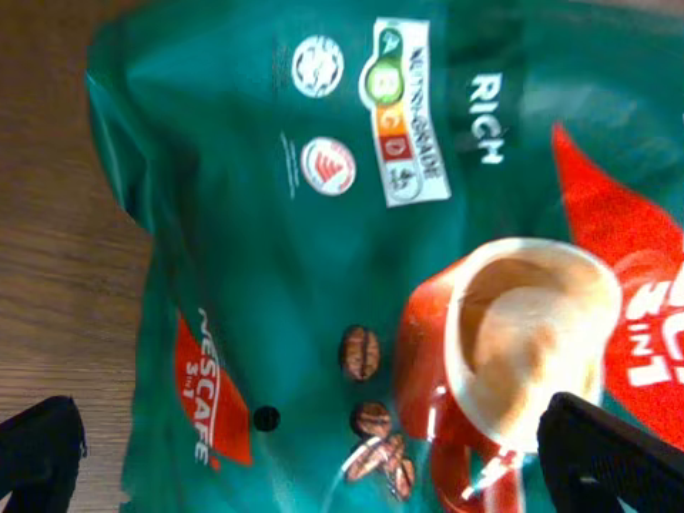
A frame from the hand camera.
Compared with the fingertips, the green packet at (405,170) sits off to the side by 2.2 cm to the right.
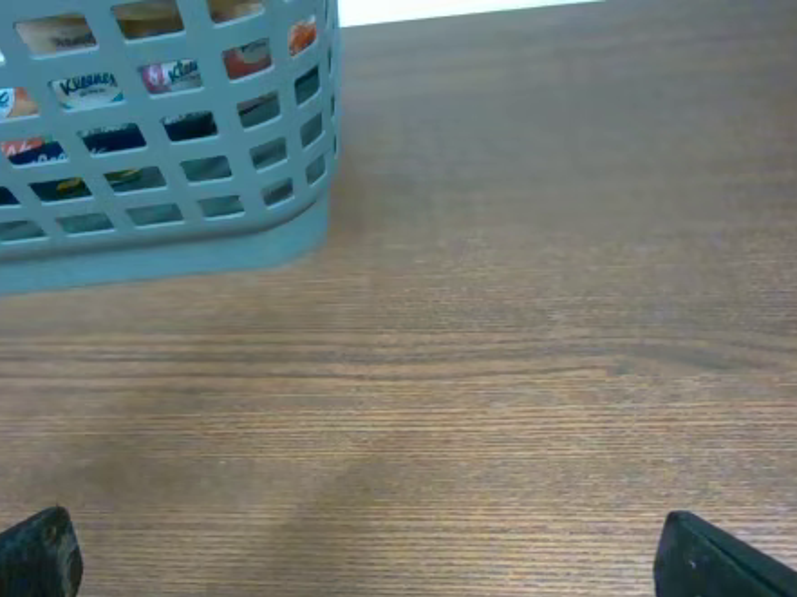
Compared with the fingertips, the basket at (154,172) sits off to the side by 10.2 cm to the left.
